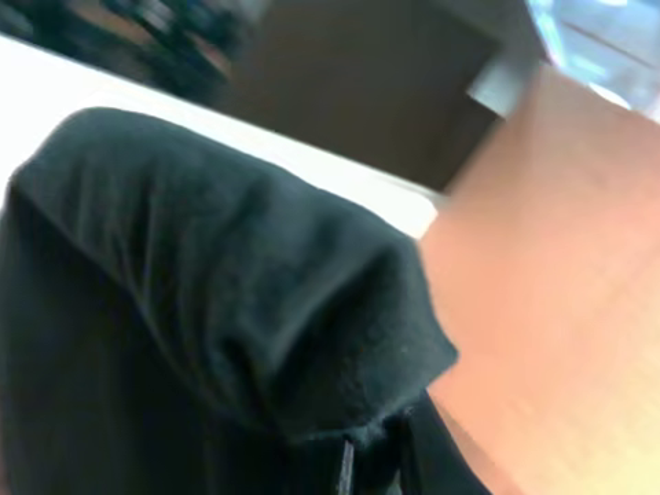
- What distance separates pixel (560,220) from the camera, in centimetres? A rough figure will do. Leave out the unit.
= 96
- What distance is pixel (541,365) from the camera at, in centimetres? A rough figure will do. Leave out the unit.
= 97
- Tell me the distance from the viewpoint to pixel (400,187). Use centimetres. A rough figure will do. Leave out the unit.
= 100
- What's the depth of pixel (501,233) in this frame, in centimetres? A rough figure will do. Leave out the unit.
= 104
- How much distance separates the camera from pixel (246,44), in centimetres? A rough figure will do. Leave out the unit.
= 71
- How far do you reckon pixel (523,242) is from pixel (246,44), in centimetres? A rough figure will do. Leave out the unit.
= 72
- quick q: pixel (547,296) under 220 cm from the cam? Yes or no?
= Yes.
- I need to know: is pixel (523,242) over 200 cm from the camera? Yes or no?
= No.
